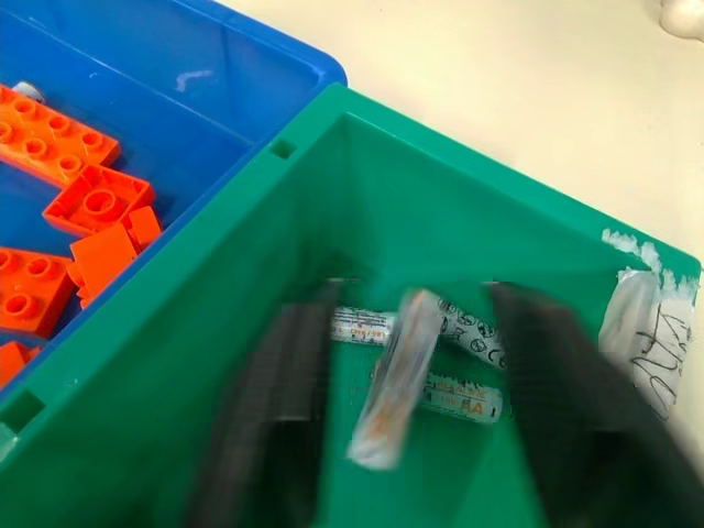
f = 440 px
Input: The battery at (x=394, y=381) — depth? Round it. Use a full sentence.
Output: The depth of the battery at (x=394, y=381) is 14 cm.
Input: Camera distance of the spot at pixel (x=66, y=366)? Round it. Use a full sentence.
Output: The distance from the camera to the spot at pixel (x=66, y=366) is 9 cm.
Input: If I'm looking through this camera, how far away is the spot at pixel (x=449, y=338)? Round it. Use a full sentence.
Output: The spot at pixel (x=449, y=338) is at a depth of 17 cm.
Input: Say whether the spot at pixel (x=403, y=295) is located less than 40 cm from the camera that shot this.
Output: yes
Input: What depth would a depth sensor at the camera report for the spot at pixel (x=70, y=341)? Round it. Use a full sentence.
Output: The camera sees the spot at pixel (x=70, y=341) at a depth of 9 cm.
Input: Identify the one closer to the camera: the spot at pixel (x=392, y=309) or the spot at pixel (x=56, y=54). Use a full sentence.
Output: Comparing how far the spot at pixel (x=392, y=309) and the spot at pixel (x=56, y=54) are from the camera, the nearer is the spot at pixel (x=392, y=309).
